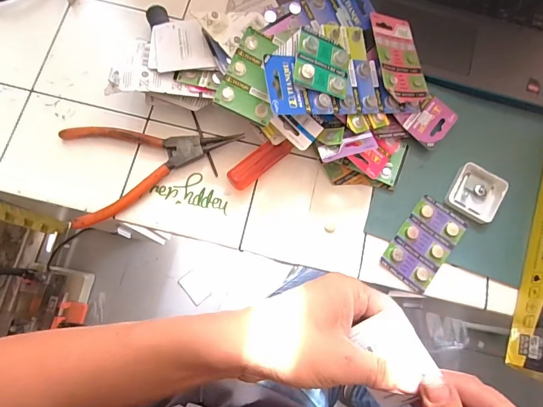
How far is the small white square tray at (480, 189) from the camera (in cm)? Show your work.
Edges: (452, 181), (499, 207)
True size: about 5.1 cm
Apparent size = sqrt((499 - 452)^2 + (207 - 181)^2) = 54 px
Focal length: about 360 px
Distance from the camera = focal length * true size / apparent size = 360 * 5.1 / 54 = 34.0 cm
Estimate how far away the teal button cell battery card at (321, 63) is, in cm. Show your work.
Edges: (301, 28), (344, 98)
True size: about 7.0 cm
Apparent size = sqrt((344 - 301)^2 + (98 - 28)^2) = 82 px
Distance from the camera = focal length * true size / apparent size = 360 * 7.0 / 82 = 30.7 cm
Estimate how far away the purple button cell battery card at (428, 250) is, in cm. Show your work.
Edges: (447, 208), (399, 278)
True size: about 7.9 cm
Apparent size = sqrt((447 - 399)^2 + (278 - 208)^2) = 85 px
Distance from the camera = focal length * true size / apparent size = 360 * 7.9 / 85 = 33.5 cm
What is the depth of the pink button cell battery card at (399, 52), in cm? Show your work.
Edges: (385, 15), (409, 102)
True size: about 8.8 cm
Apparent size = sqrt((409 - 385)^2 + (102 - 15)^2) = 90 px
Distance from the camera = focal length * true size / apparent size = 360 * 8.8 / 90 = 35.2 cm
